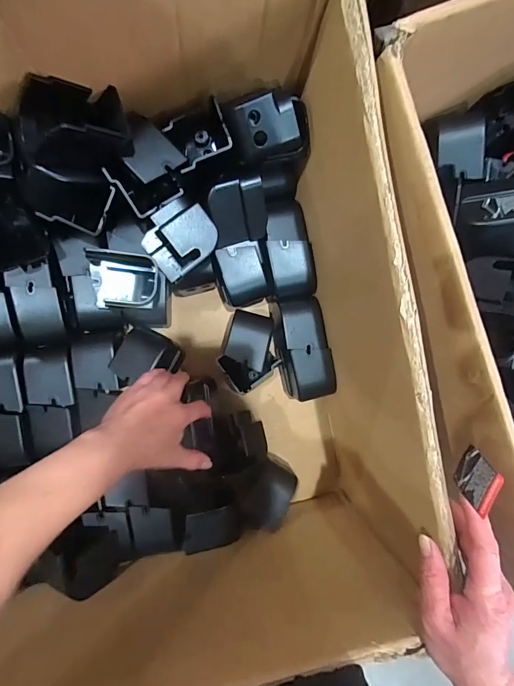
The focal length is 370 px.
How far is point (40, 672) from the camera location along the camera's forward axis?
331 millimetres

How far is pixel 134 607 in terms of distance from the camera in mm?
396

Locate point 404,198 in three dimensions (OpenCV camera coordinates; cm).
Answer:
(12.3, -12.0, 31.0)

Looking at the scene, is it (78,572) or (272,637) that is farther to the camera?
(78,572)

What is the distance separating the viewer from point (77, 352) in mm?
453

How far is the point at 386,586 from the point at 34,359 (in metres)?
0.453

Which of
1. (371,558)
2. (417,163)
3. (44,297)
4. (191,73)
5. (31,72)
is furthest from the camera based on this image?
(44,297)

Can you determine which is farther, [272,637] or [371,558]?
[371,558]

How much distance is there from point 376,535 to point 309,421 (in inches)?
6.91

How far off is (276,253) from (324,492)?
0.353 metres

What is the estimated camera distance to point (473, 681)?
0.863ft

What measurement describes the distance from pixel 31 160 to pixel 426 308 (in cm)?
40.1

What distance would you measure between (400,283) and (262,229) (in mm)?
225

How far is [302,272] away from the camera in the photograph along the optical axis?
18.56 inches

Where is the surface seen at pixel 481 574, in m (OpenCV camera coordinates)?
(0.160, 0.165, 0.267)

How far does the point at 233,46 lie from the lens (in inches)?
12.85

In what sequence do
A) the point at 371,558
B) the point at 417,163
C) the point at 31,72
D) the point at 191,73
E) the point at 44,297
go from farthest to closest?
the point at 44,297, the point at 371,558, the point at 191,73, the point at 31,72, the point at 417,163

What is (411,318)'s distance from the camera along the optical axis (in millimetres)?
283

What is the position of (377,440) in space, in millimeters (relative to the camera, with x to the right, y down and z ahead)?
(126, 102, 391)

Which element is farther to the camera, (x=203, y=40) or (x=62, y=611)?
(x=62, y=611)

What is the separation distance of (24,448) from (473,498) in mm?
466

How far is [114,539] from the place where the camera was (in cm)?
46.0

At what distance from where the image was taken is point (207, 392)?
0.466 metres
